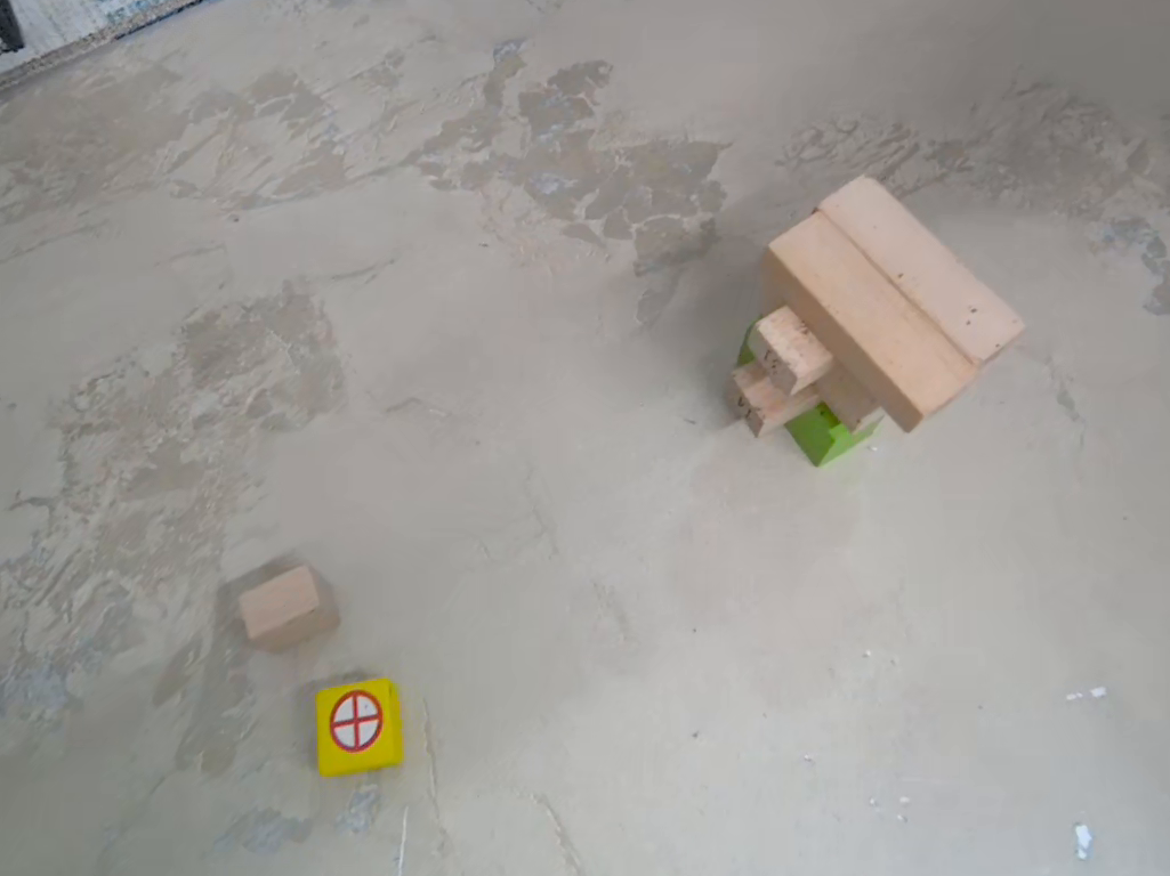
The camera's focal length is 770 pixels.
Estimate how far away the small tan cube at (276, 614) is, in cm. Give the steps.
True size: about 3.4 cm
Edges: (246, 629), (326, 591)
Size in pixels = sqrt((326 - 246)^2 + (629 - 591)^2) = 89 px
Distance = focal length * true size / size in pixels = 770 * 3.4 / 89 = 29.4 cm
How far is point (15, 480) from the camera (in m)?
0.369
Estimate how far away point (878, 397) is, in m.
0.253
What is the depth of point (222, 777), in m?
0.308
